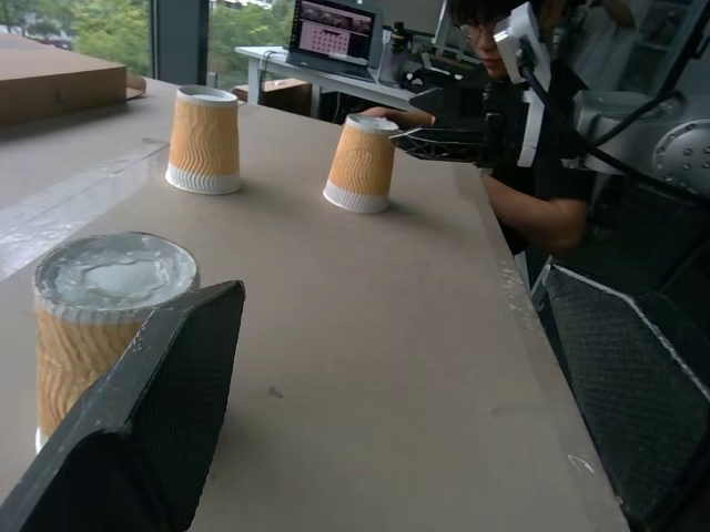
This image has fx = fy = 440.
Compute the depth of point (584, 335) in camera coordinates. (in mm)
Around 82 millimetres
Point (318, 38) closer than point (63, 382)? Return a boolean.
False
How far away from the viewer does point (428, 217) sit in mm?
Around 460 millimetres
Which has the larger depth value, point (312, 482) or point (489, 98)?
Point (489, 98)
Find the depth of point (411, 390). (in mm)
Around 242 millimetres
